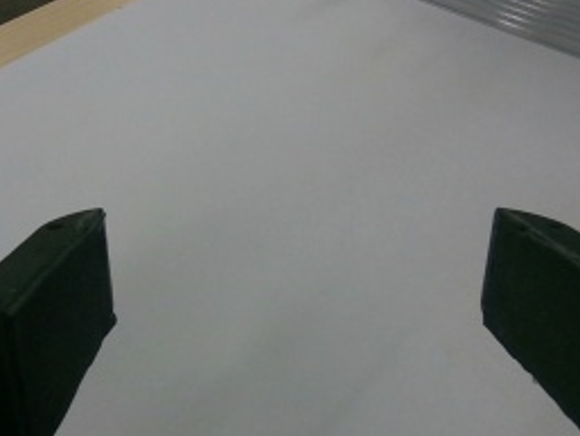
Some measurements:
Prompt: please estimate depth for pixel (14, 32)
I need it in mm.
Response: 400 mm

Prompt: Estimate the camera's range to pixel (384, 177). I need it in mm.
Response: 272 mm

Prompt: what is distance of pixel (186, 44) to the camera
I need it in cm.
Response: 35.1 cm

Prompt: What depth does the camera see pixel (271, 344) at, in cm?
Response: 21.3 cm

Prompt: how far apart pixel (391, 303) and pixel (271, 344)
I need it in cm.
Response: 5.7 cm

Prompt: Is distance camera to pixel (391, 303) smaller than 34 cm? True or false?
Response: true

